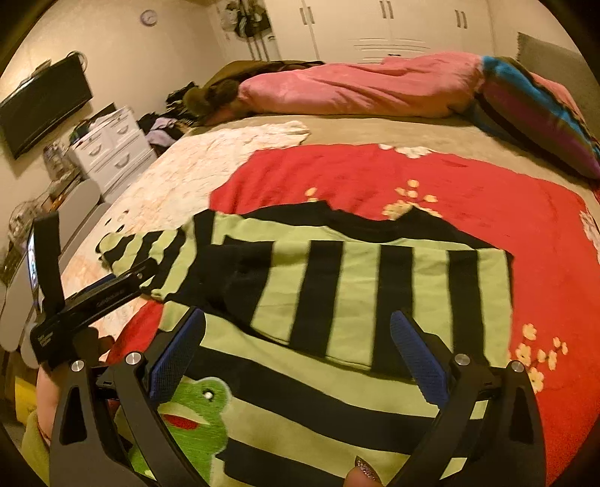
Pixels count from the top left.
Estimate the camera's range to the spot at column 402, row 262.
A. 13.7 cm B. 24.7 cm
B
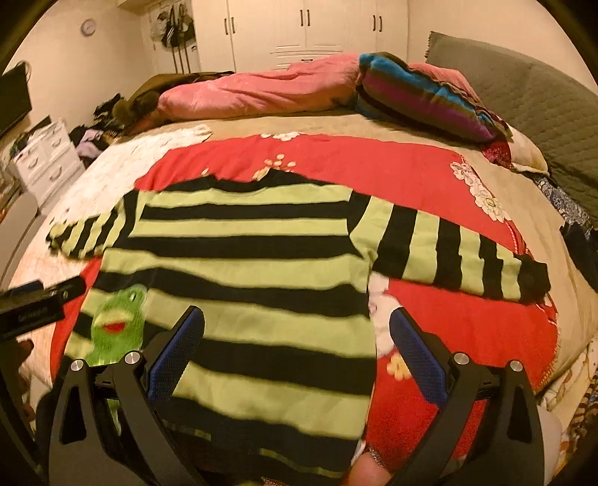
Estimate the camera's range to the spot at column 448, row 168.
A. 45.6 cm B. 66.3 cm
A
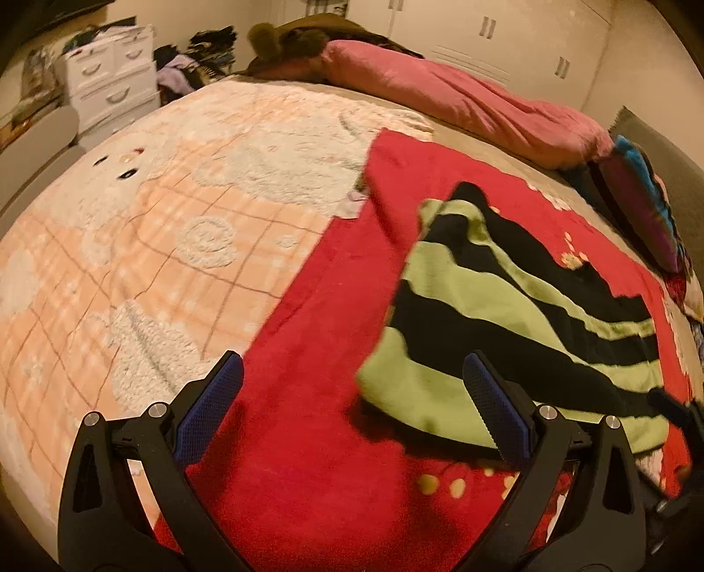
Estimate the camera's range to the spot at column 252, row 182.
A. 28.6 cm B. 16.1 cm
A
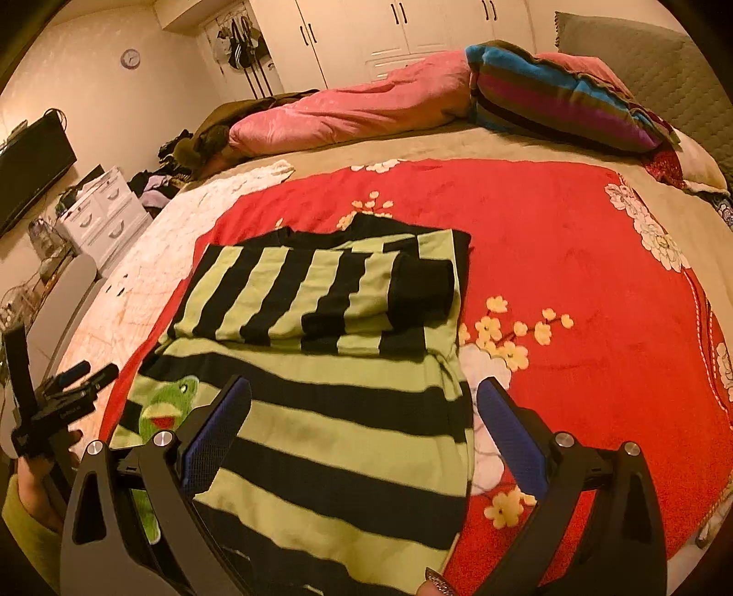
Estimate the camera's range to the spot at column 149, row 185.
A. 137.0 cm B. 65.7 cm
A
